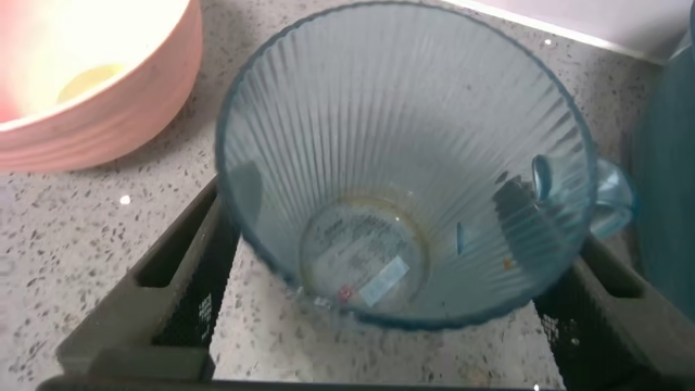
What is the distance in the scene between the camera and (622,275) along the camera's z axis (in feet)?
0.267

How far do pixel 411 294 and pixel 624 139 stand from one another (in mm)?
177

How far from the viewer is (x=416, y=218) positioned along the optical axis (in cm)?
16.6

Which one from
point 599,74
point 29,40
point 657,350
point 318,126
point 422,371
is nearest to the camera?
point 657,350

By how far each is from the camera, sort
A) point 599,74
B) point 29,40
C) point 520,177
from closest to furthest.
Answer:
point 520,177, point 29,40, point 599,74

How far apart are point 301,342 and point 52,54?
21.6 centimetres

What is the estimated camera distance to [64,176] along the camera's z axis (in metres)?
0.186

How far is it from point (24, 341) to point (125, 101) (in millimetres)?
116

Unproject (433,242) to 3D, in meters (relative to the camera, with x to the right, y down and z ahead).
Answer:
(0.040, 0.020, 0.160)

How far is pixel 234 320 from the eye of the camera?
161 mm

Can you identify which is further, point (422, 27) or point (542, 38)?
point (542, 38)

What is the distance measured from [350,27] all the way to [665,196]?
0.520ft

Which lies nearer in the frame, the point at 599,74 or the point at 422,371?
the point at 422,371

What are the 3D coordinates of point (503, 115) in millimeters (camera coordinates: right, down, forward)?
(51, -27, 112)

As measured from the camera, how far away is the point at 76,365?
0.062 metres

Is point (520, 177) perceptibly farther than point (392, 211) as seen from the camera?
No

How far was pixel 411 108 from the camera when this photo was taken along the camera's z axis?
0.436 feet

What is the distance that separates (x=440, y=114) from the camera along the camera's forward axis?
0.129 meters

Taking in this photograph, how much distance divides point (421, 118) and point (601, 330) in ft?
0.288

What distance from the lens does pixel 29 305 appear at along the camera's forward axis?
15.9 centimetres

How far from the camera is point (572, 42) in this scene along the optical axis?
0.252m

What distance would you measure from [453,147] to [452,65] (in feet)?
0.100

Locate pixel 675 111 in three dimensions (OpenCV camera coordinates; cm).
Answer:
(14.3, -3.8, 15.1)
